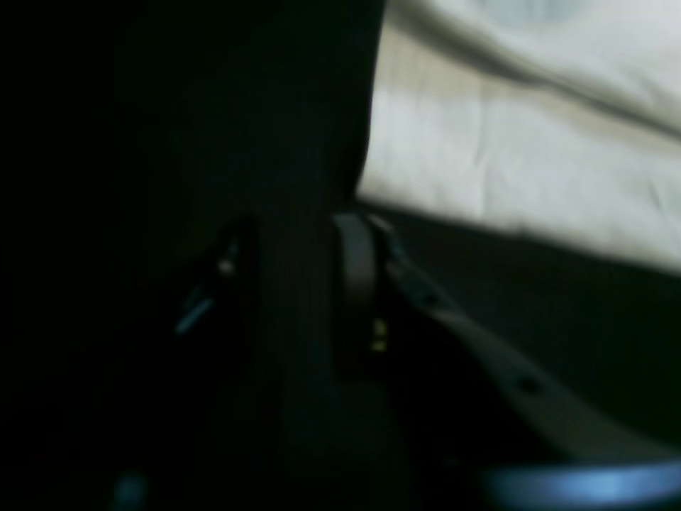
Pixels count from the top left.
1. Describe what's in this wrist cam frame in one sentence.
A blurry, dim view of a pale off-white cloth-like item at the upper right on a very dark surface, with dark gripper parts in the lower part of the frame.
2. From this vantage point, how far off is the point at (523,324)? Tell me briefly.
The point at (523,324) is at a depth of 18.2 centimetres.
3. Based on this photo, what's the distance between the point at (460,134) and the point seen at (552,143)? Use a full sentence.
A string stretched from the point at (460,134) to the point seen at (552,143) would measure 4.6 centimetres.
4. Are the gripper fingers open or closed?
They look open.
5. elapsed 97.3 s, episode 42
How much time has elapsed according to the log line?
97.3 s
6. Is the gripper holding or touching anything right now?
It doesn't appear to be holding anything.
7. For this image, determine the depth of the point seen at (552,143). Use a full sentence.
From the lens, the point seen at (552,143) is about 20.3 centimetres away.
